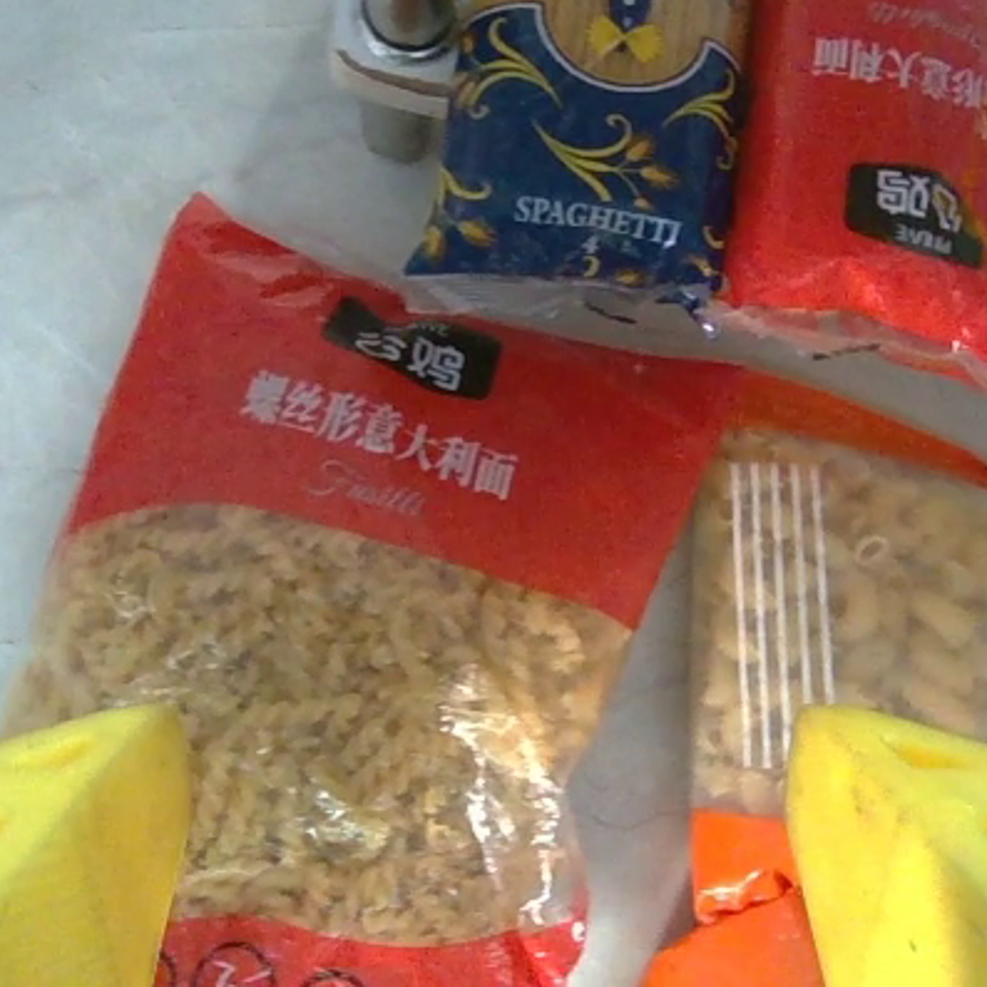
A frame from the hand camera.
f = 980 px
Along the viewing direction, how far away is the red bag seen at 351,543 in centimeters? Tell me briefly.
Roughly 24.8 cm from the viewpoint.

Does the red bag seen at 351,543 lie left or right of the jaws? Answer in a sentence.
I'd say left.

